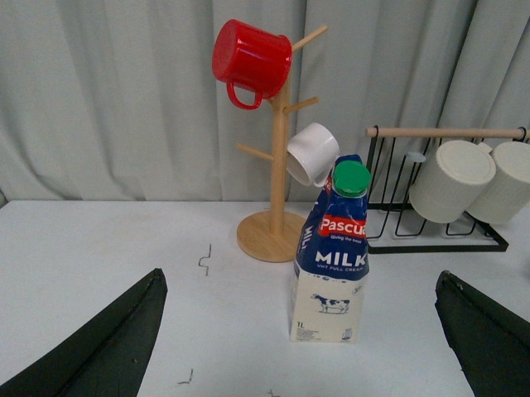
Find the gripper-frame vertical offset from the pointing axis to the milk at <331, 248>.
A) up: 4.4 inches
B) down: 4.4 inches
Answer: B
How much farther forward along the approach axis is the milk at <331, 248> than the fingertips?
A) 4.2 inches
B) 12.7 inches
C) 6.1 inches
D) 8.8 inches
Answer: C
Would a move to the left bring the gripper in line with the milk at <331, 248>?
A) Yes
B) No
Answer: B
